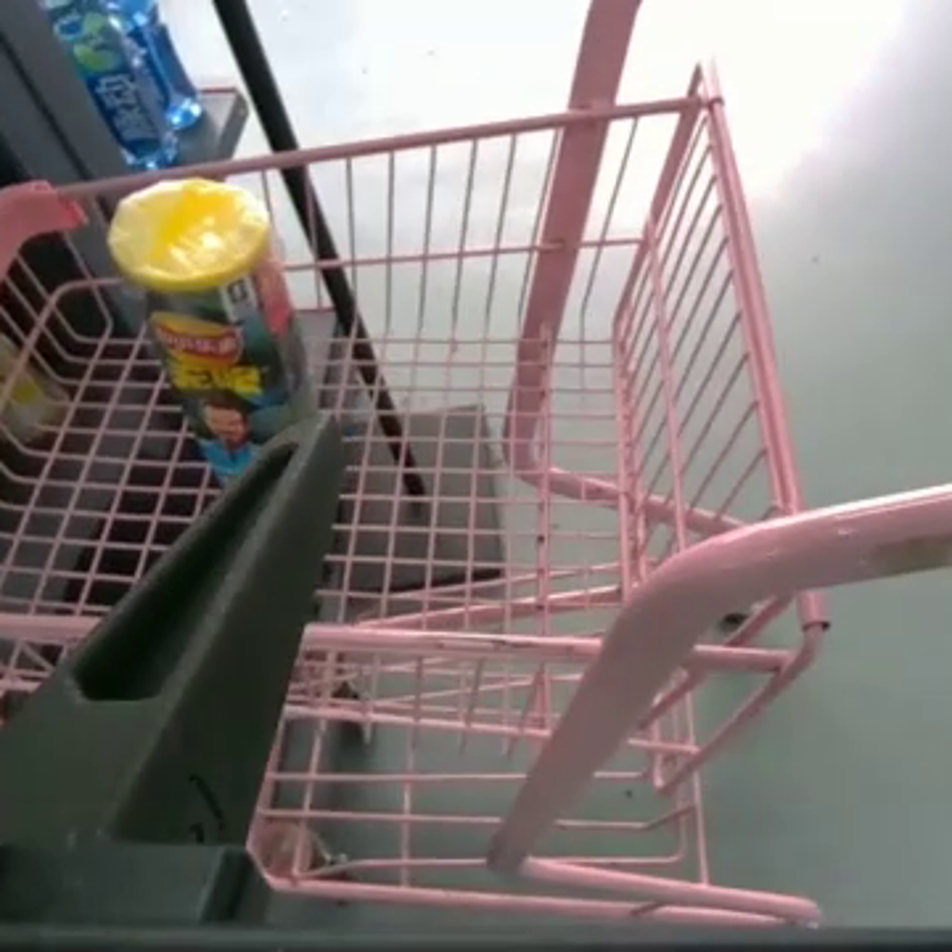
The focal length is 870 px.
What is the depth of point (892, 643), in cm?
105.9
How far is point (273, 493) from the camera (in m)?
0.108
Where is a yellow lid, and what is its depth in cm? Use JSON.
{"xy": [191, 226], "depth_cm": 36.7}
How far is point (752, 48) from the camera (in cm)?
194.0
